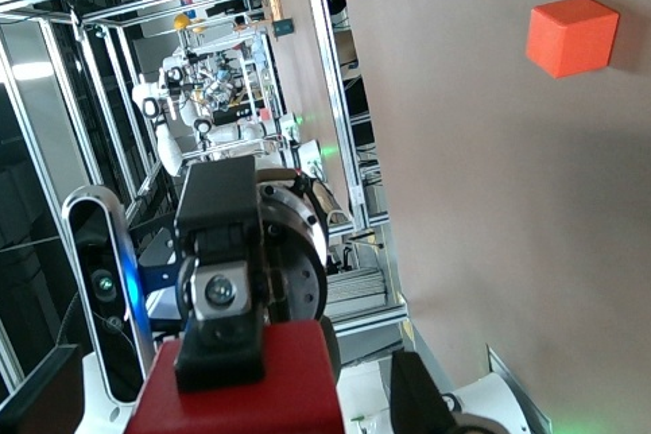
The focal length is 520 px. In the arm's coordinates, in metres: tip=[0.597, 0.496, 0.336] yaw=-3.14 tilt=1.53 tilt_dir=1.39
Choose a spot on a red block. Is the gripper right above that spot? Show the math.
Red block: at (570, 41)
Where the gripper would land: right of the picture
Error right in the picture ≈ -0.119 m
Error up in the picture ≈ -0.258 m
Picture right, in the arm's axes = (cos(yaw), sin(yaw)) = (cos(-3.14), sin(-3.14)) = (-1.000, -0.002)
Picture up, in the arm's axes = (-sin(yaw), cos(yaw)) = (0.002, -1.000)
Move = error right × picture right + error up × picture up = -0.119 × (-1.000, -0.002) + (-0.258) × (0.002, -1.000) = (0.118, 0.258) m
New position = tip + move = (0.597, 0.496) + (0.118, 0.258) = (0.715, 0.754) m
Distance to move = √(0.118² + 0.258²) = 0.284 m
Lined up (within 0.02 m)? 0.284 ≥ 0.02, so no
